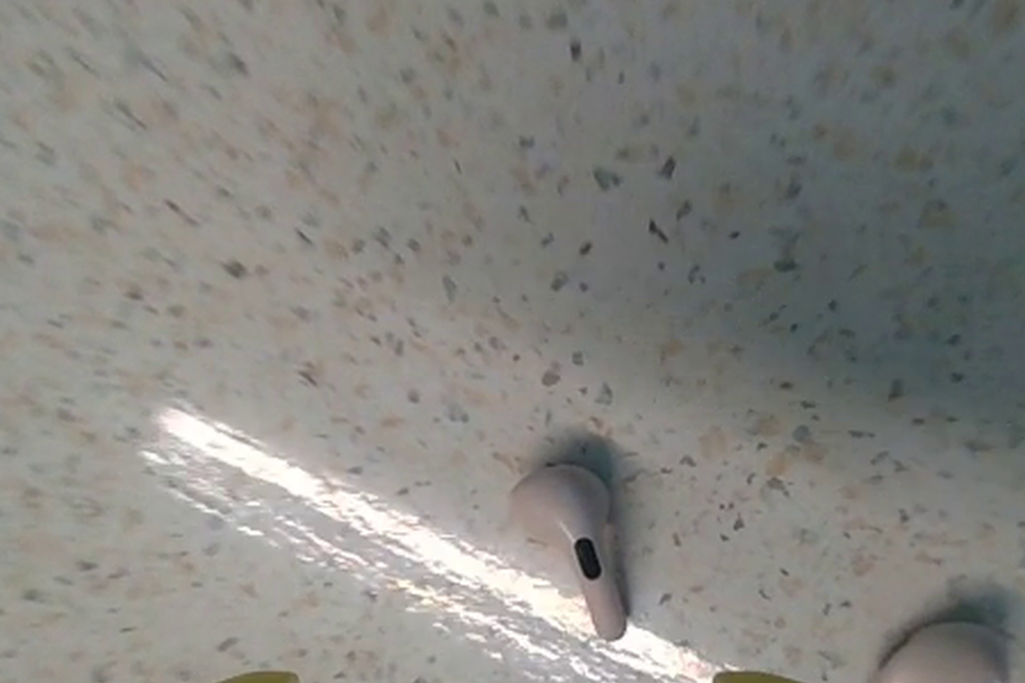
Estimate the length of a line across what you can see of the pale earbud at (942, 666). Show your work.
True span ≈ 1.7 cm
Edges: (888, 659), (1007, 676)
Apparent span = √((1007 - 888)² + (676 - 659)²) = 120 px
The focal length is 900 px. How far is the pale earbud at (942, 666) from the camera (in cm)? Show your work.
Depth = focal length · true span / apparent span = 900 · 1.7 / 120 = 12.8 cm
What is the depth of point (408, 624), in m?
0.171
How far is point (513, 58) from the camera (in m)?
0.147
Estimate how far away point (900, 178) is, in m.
0.135
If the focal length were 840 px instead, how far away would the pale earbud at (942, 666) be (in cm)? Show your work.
Depth = focal length · true span / apparent span = 840 · 1.7 / 120 = 11.9 cm
